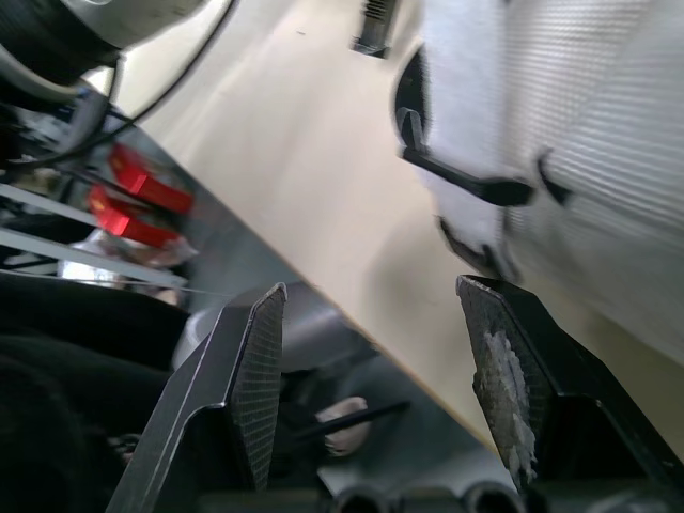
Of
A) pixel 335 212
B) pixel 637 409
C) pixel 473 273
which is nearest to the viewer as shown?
pixel 637 409

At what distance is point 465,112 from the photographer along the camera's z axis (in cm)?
7.9

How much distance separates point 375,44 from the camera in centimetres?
16.1

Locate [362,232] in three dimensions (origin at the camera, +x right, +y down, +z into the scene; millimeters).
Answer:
(7, -9, 157)

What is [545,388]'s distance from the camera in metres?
0.06

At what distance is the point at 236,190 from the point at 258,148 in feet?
0.08

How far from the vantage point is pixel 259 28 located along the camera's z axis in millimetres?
246

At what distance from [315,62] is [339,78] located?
0.074ft

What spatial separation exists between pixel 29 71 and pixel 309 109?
13.7 centimetres

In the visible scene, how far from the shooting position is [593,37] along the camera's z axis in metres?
0.06

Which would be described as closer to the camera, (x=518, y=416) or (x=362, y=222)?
(x=518, y=416)

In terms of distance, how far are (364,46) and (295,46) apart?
0.233ft

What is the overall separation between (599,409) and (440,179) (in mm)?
50

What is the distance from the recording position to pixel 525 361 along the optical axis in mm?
68

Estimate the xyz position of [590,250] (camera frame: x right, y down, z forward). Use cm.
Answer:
(4.2, -0.1, 7.2)

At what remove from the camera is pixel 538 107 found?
68 mm

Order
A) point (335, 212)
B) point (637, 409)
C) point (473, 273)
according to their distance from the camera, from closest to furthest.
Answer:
point (637, 409), point (473, 273), point (335, 212)

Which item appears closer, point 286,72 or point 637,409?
point 637,409

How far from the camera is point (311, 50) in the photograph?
0.21 metres

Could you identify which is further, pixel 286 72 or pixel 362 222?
pixel 286 72

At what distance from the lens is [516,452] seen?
0.235 feet

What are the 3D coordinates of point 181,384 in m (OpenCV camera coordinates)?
(-0.026, 0.020, 0.067)

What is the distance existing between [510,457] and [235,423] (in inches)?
1.89
